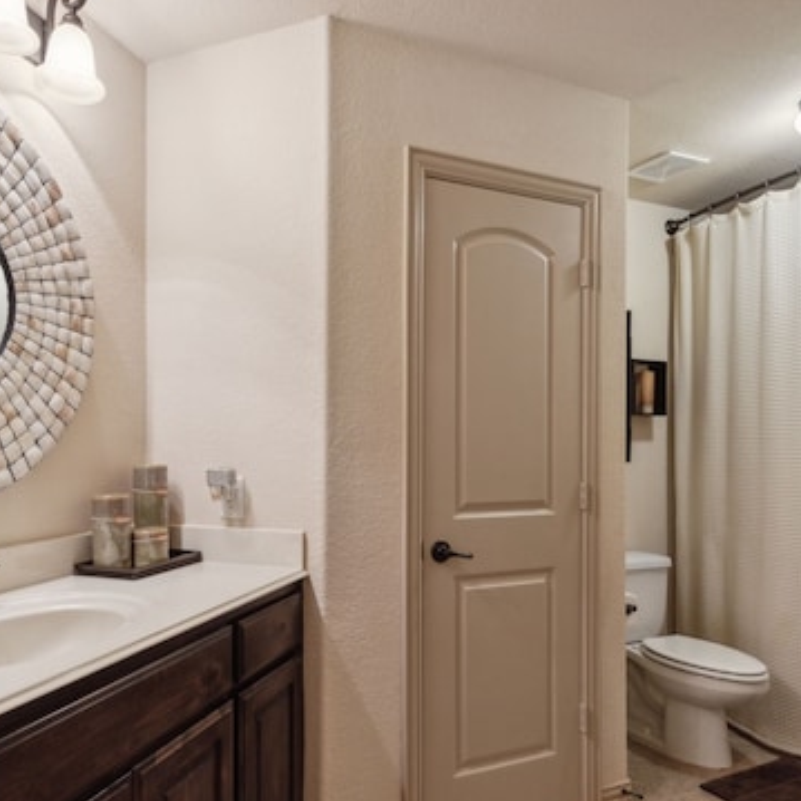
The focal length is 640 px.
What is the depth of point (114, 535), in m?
1.718
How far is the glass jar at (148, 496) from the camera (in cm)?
181.2
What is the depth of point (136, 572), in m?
1.687
